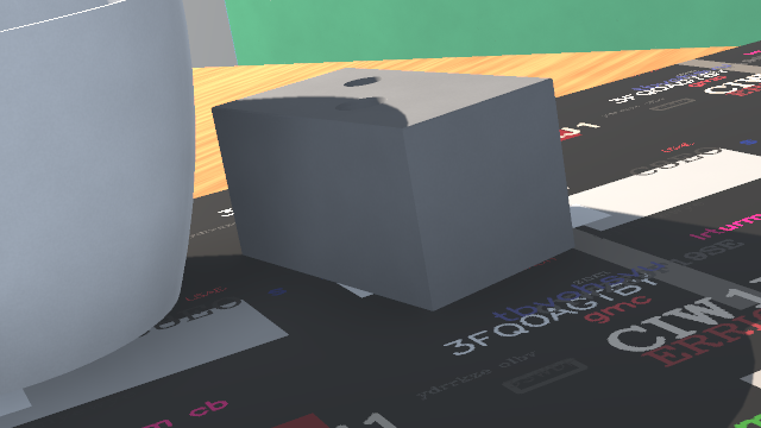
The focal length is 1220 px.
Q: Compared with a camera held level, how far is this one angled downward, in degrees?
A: 16
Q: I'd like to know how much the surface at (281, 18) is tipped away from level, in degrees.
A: 90
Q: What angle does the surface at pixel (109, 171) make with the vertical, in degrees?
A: 12
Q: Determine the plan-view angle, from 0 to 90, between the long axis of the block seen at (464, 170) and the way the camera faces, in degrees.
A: 35
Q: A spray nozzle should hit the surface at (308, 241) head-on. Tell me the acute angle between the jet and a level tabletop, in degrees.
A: 0
